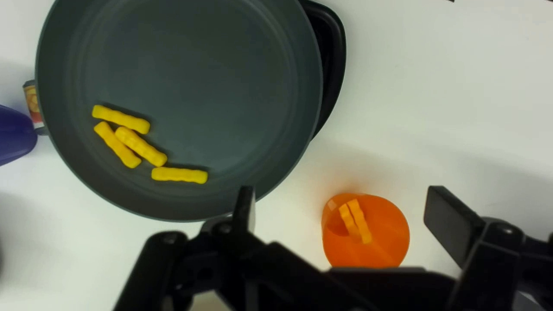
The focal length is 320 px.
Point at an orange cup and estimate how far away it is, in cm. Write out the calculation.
Position in the image: (377, 251)
Edge pixels: (322, 230), (408, 230)
Size in pixels = 408 − 322 = 86 px
True size ≈ 7.5 cm
Distance from the camera = focal length × true size / size in pixels = 320 × 7.5 / 86 = 27.9 cm
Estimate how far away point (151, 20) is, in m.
0.313
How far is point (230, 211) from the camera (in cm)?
28.7
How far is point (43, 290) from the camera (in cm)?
35.2
